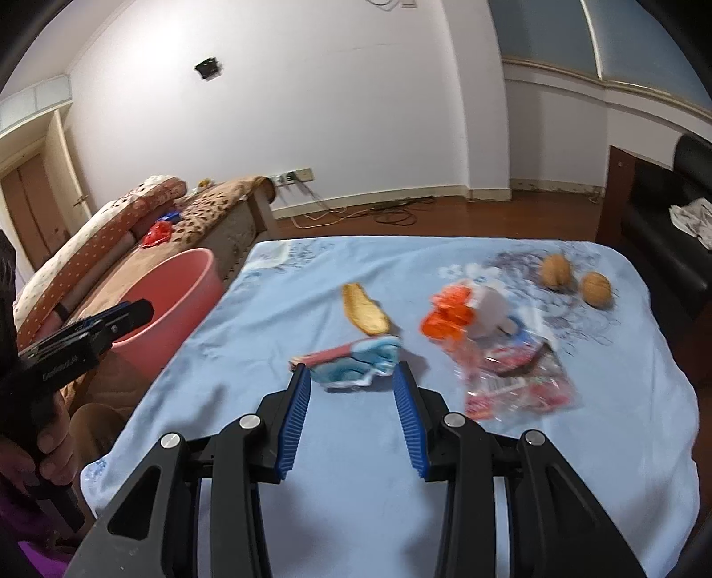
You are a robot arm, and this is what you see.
The distance from the camera to the surface at (467, 154) is 133.8 centimeters.
Looking through the camera, the surface at (403, 136) is about 141.7 centimeters away.
As far as I can tell, the surface at (336, 182) is 167.0 centimeters from the camera.
From the surface at (467, 154) to the surface at (403, 136) it is 39.7 centimeters.
Seen from the camera, the surface at (521, 453) lies at a depth of 6.0 centimeters.
In camera coordinates, the surface at (579, 276) has a depth of 22.1 centimeters.
